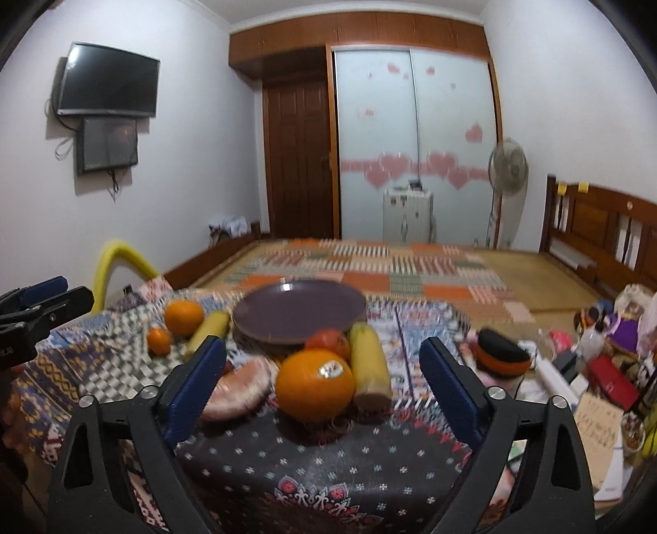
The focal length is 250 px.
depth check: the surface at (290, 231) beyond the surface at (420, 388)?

Yes

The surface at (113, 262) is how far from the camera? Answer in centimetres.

About 104 centimeters

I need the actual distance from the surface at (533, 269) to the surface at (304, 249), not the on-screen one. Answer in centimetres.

About 125 centimeters

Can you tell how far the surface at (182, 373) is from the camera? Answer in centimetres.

About 8 centimeters

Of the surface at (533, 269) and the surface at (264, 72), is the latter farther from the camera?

Yes

